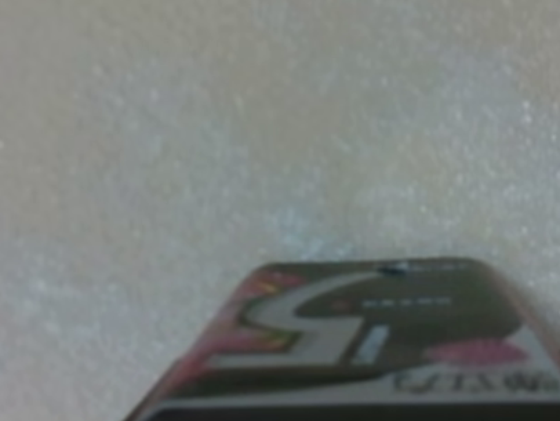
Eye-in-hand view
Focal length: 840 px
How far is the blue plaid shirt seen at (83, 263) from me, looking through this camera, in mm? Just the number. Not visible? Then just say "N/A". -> N/A
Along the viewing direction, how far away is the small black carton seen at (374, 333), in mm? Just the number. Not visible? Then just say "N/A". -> 103
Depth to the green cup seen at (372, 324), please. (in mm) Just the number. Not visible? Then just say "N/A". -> N/A
